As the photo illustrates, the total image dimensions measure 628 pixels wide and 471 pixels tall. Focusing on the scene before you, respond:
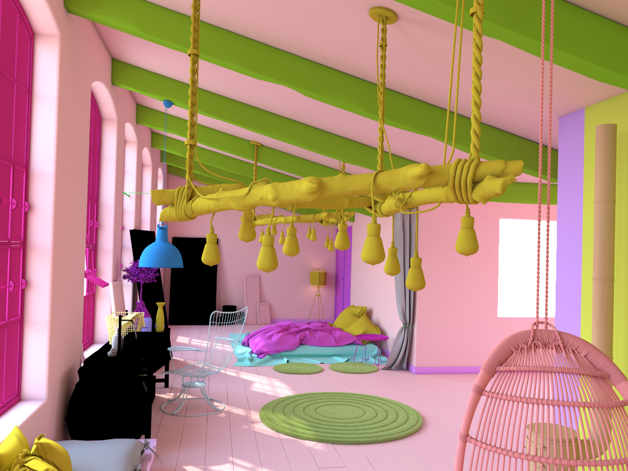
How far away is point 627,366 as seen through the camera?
11.8 ft

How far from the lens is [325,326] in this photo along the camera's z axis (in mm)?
11174

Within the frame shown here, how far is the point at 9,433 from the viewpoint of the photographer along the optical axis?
339 centimetres

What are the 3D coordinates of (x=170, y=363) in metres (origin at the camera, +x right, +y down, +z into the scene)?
(-2.38, 2.02, 9.00)

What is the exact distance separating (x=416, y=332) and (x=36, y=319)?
5982 millimetres

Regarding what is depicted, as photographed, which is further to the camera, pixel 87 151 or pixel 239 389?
pixel 239 389

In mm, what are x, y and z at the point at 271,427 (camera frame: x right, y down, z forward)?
(-452, 1995, 5852)

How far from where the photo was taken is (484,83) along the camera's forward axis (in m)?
4.18

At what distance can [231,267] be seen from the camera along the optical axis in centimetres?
1421

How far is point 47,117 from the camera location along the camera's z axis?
430 cm

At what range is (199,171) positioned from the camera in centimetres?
1227

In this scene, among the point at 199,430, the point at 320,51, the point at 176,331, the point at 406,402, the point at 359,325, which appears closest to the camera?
the point at 320,51

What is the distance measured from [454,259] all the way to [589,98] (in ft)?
16.9

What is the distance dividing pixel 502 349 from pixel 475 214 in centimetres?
689

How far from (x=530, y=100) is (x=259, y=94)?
3.00 m

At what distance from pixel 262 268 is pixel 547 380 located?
52.1 inches

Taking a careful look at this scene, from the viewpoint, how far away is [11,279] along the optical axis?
13.2ft

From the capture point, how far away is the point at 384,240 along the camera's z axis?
10584 millimetres

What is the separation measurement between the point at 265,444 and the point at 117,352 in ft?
5.99

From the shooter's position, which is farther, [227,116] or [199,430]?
[227,116]

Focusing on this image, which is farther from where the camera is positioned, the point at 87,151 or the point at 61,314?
the point at 87,151

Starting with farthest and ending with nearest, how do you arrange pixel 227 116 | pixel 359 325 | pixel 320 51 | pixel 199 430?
1. pixel 359 325
2. pixel 227 116
3. pixel 199 430
4. pixel 320 51

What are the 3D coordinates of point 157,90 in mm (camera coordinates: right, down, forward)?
(-1859, -1795, 6451)
